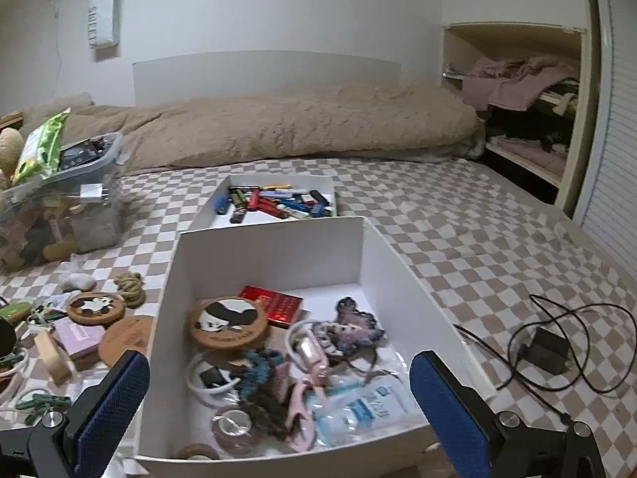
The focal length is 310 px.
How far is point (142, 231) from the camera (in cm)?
63.0
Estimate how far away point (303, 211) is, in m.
0.673
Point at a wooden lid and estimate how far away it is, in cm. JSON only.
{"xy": [226, 323], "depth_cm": 36.7}
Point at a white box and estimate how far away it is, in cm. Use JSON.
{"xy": [329, 260], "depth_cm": 45.1}
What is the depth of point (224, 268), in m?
0.435
